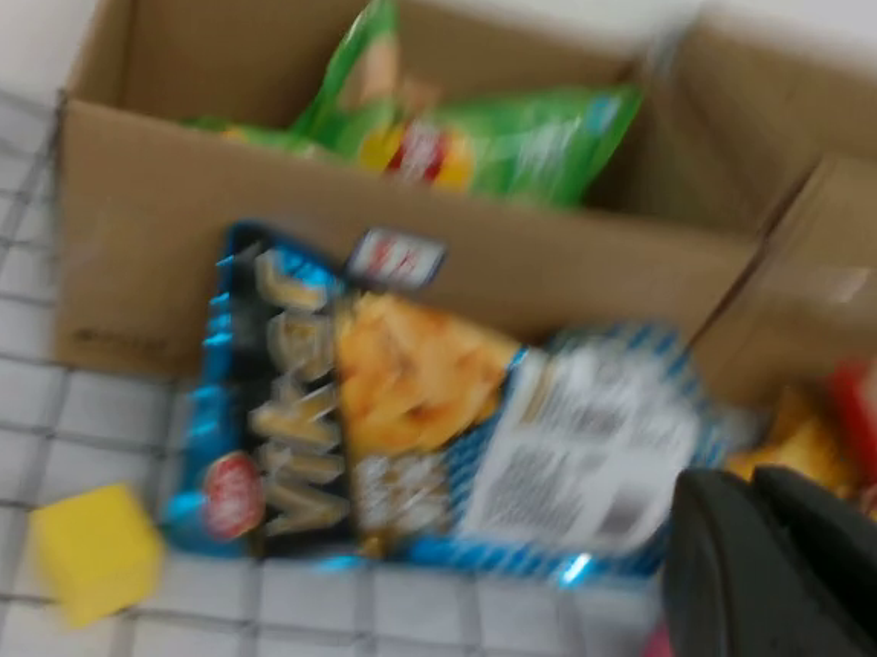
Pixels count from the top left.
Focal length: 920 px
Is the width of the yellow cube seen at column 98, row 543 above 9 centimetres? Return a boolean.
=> False
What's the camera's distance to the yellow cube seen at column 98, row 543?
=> ~36.5 centimetres
